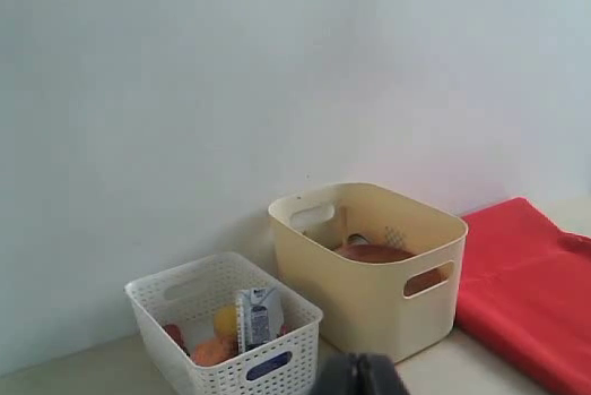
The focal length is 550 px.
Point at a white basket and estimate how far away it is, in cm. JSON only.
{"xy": [183, 294], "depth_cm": 70.3}
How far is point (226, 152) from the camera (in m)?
0.69
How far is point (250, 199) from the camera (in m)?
0.73
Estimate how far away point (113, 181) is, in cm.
62.8
